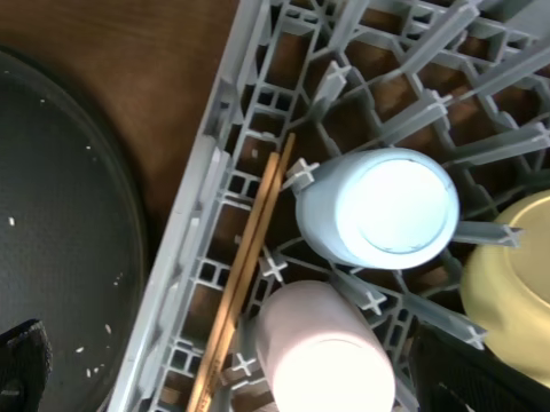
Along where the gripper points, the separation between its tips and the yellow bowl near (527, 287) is 8 cm.
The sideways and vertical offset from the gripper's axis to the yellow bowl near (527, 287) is 15 cm right and 4 cm down.
